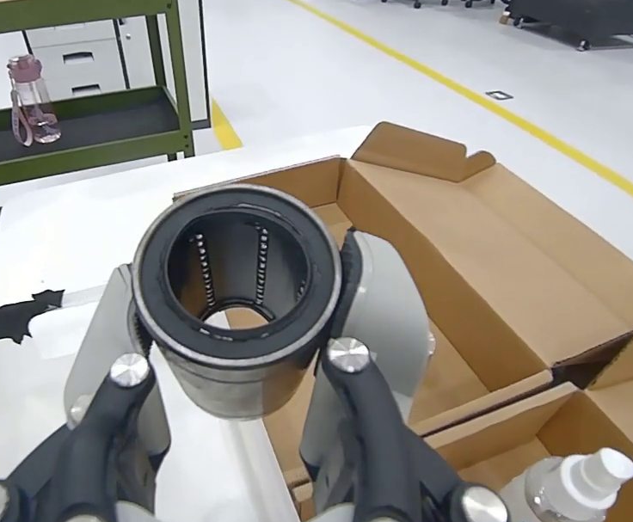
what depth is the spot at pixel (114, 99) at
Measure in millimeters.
1161

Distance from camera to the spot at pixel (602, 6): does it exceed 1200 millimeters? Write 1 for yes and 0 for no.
1

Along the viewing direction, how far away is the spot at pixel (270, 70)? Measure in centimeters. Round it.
255

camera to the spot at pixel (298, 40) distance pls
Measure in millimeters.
2995

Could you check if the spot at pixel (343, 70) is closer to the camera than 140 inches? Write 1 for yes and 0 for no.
1

